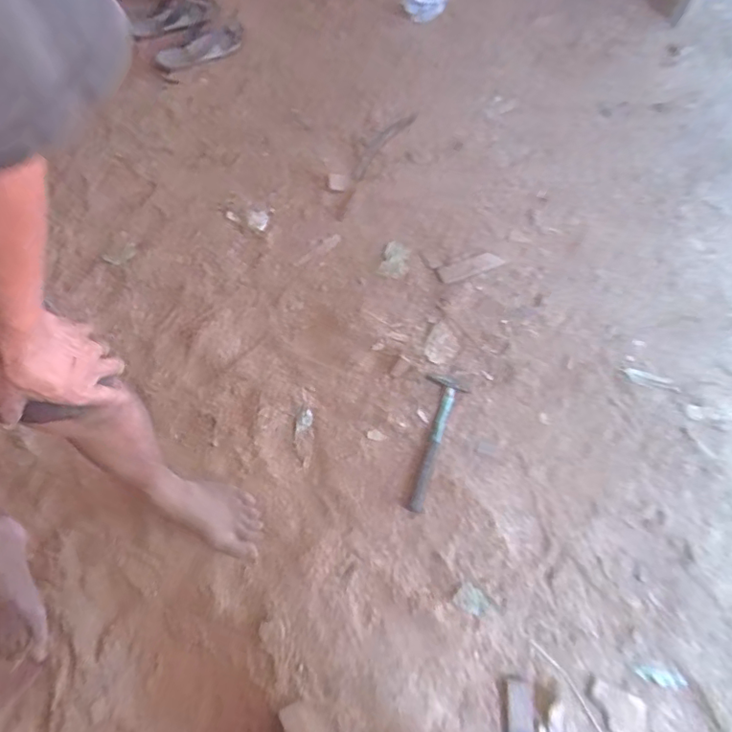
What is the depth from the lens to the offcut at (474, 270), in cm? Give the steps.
Edge pixels: (438, 278), (500, 257)
True size across the line of sight ≈ 13.7 cm
Apparent size = √((500 - 438)² + (278 - 257)²) = 65 px
Focal length ≈ 550 px
Distance from the camera = focal length · true size / apparent size = 550 · 13.7 / 65 = 115.9 cm
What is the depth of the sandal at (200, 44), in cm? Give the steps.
Edge pixels: (155, 62), (242, 34)
True size across the line of sight ≈ 24.6 cm
Apparent size = √((242 - 155)² + (62 - 34)²) = 91 px
Distance from the camera = focal length · true size / apparent size = 550 · 24.6 / 91 = 148.7 cm
